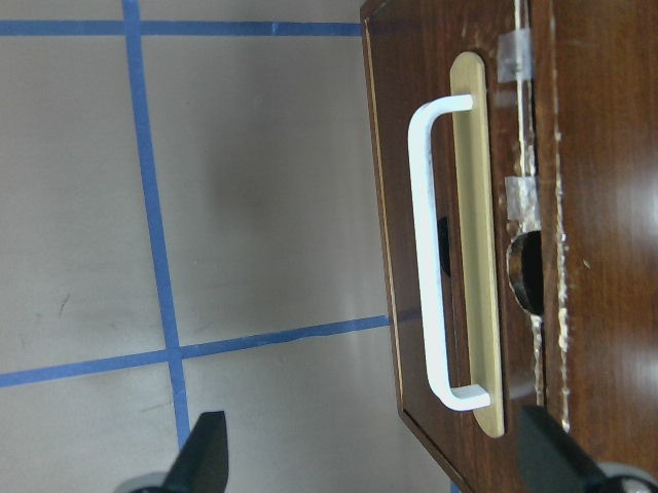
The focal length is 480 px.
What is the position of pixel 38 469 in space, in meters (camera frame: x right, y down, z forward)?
(-0.221, 0.167, 0.357)

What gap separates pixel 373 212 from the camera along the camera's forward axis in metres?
0.40

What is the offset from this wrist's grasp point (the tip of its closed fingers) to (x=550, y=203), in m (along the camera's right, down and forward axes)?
(0.078, -0.076, 0.037)

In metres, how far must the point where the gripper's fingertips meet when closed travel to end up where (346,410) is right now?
0.27

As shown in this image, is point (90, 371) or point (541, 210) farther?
point (90, 371)

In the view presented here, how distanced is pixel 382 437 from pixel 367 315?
11.6 centimetres

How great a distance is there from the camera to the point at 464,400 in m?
0.26

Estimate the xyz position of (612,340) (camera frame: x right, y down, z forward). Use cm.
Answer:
(12.3, 4.0, 20.9)

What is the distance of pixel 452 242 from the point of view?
0.896 ft

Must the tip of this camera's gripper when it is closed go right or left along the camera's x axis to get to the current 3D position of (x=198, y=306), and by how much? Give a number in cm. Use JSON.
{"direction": "left", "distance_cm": 11.6}

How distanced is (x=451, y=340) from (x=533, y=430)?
0.16 meters

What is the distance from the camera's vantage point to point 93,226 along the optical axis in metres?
0.34

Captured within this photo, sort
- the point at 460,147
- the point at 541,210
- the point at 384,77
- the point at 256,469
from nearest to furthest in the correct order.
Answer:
1. the point at 541,210
2. the point at 460,147
3. the point at 384,77
4. the point at 256,469

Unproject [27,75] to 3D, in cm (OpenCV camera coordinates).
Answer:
(-20.6, -11.7, 32.1)

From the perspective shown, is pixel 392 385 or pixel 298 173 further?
pixel 392 385

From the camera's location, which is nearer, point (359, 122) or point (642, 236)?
point (642, 236)

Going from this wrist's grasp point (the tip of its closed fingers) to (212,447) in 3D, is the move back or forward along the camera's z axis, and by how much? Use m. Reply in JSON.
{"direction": "back", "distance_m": 0.033}

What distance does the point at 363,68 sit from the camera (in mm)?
384

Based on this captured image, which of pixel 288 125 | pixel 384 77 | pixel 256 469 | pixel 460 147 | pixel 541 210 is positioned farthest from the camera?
pixel 256 469

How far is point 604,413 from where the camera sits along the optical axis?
0.703 feet

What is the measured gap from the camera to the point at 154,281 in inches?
14.22

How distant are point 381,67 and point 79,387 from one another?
32.8 cm

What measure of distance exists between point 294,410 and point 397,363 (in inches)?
3.81

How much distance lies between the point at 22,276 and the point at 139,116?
141mm

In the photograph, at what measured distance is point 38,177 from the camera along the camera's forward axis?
0.33 metres

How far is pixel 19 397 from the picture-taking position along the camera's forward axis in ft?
1.14

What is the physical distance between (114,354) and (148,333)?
0.095 ft
